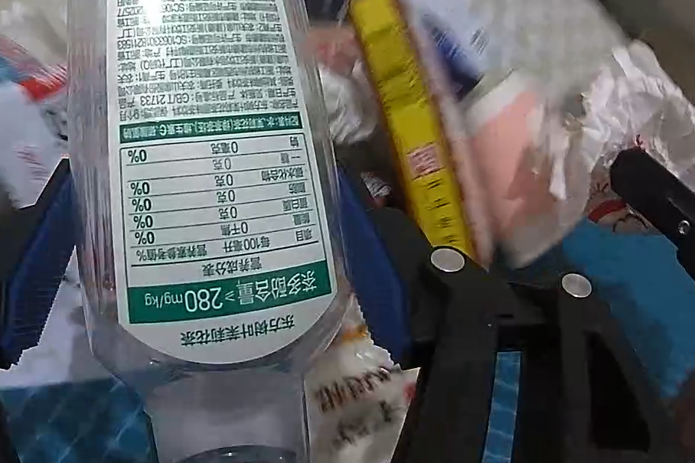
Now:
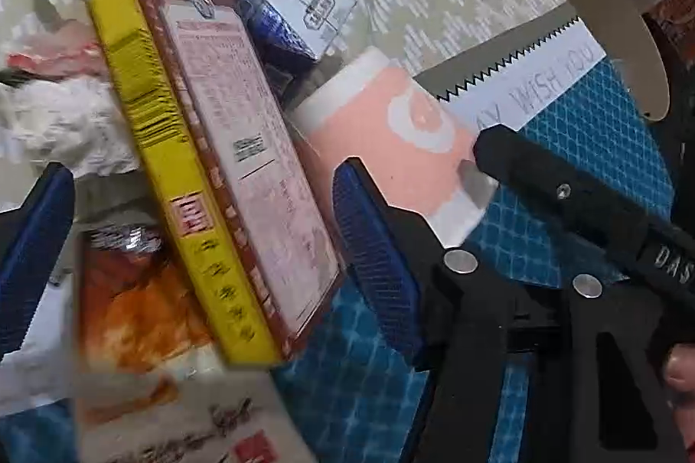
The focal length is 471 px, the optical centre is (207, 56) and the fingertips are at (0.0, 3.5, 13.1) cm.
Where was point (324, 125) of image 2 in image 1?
[485, 125]
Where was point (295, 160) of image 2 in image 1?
[467, 146]
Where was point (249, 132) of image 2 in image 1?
[449, 115]
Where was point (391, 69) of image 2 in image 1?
[528, 92]
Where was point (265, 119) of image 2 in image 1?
[452, 112]
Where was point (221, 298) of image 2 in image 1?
[437, 226]
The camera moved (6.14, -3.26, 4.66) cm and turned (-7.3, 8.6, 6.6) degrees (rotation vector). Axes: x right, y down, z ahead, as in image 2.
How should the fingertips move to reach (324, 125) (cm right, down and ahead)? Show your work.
Same point in image 1: (485, 125)
Lens distortion: large, but it has little effect on this depth
With the camera's turn undone = (485, 125) rotated by (7.3, -8.6, -6.6) degrees = (398, 36)
Parallax in y = 36 - 125 = -89 px
Pixels from centre = 36 - 56 = -20 px
Depth = (focal length * move down - pixels from centre * move ahead) / parallax = (471 * (-3.26) - (-20) * 4.66) / (-89) = (-1535.46 - (-93.2)) / (-89) = -1442.26 / (-89) = 16.2 cm
Right of the camera ≈ 4.2 cm
Down from the camera ≈ 2.5 cm
Offset = (right, down, depth) - fingertips = (4.2, 2.5, 16.2) - (0.0, 3.5, 13.1) = (4.2, -1.0, 3.1) cm
If I closed now, would that point be between the fingertips? no
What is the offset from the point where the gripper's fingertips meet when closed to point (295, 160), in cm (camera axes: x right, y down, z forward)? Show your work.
Same point in image 1: (467, 146)
Lens distortion: large, but it has little effect on this depth
With the camera's turn undone = (467, 146) rotated by (7.3, -8.6, -6.6) degrees = (383, 57)
Parallax in y = 57 - 160 = -103 px
Pixels from centre = 57 - 56 = 1 px
Depth = (focal length * move down - pixels from centre * move ahead) / parallax = (471 * (-3.26) - 1 * 4.66) / (-103) = (-1535.46 - 4.66) / (-103) = -1540.12 / (-103) = 15.0 cm
Right of the camera = (x - centre x) * depth / focal length = (295 - 207) * 15.0 / 471 = 2.8 cm
Down from the camera = (y - centre y) * depth / focal length = (160 - 56) * 15.0 / 471 = 3.3 cm
Offset = (right, down, depth) - fingertips = (2.8, 3.3, 15.0) - (0.0, 3.5, 13.1) = (2.8, -0.2, 1.9) cm
If I closed now, would that point be between the fingertips? no
